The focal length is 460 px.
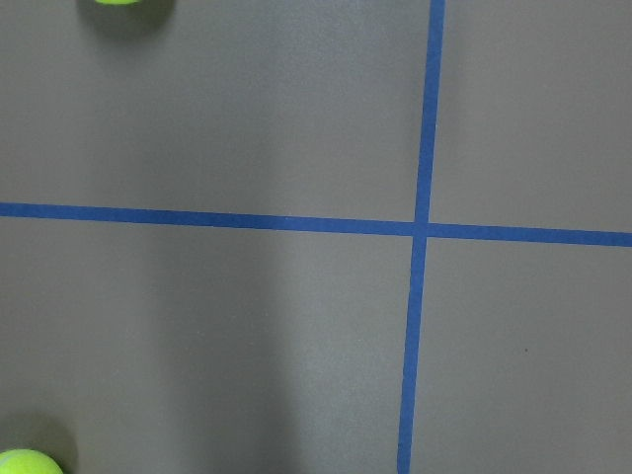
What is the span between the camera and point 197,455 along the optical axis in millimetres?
347

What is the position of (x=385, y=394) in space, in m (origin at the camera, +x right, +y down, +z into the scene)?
(0.052, 0.119, 0.341)

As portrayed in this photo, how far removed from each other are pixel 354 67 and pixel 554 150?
0.152 meters

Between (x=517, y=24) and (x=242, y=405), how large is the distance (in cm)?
33.6

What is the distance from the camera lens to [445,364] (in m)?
0.338

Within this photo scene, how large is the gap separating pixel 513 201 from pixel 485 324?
91mm

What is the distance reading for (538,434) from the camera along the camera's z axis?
0.343 m

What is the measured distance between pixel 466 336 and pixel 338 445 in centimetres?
12.7

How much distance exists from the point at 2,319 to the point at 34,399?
0.214 feet

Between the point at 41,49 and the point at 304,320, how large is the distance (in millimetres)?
267

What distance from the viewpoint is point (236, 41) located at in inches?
12.44

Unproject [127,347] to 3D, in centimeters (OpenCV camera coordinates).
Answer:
(-14.0, 8.3, 33.9)

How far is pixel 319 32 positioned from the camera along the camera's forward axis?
1.032ft

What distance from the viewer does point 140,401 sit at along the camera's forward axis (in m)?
0.343

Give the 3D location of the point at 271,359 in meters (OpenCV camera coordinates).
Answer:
(-0.034, 0.093, 0.339)

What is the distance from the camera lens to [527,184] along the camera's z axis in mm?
323

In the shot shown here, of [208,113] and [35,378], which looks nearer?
[208,113]

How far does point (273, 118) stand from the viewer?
321 millimetres

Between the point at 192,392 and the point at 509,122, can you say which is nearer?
the point at 509,122

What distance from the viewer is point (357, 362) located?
33.9cm
